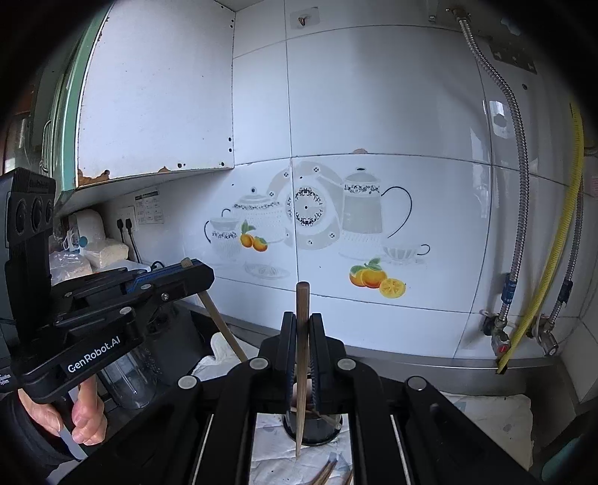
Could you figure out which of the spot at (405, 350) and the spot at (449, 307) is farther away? the spot at (405, 350)
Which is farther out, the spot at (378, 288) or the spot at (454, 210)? the spot at (378, 288)
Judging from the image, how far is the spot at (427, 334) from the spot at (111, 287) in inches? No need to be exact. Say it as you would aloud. eighteen inches
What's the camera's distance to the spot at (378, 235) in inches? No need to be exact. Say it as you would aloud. fourteen inches
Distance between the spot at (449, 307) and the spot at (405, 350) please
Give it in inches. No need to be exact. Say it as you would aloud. five inches
